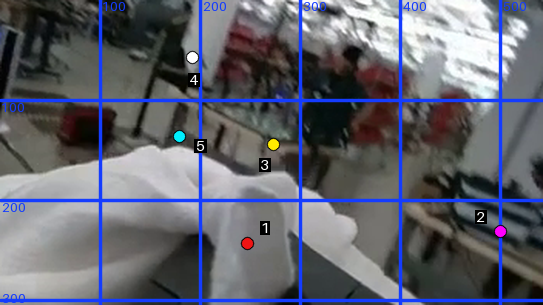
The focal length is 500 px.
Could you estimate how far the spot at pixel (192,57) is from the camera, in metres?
Around 4.86 meters.

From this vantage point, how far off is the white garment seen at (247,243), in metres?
The camera is 0.07 meters from the white garment seen at (247,243).

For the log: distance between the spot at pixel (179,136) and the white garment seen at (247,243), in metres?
approx 4.43 meters

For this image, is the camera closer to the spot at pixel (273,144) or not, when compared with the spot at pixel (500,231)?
no

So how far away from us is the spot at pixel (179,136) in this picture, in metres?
I'd say 4.42 meters.

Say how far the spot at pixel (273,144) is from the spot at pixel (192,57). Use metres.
About 1.56 meters.

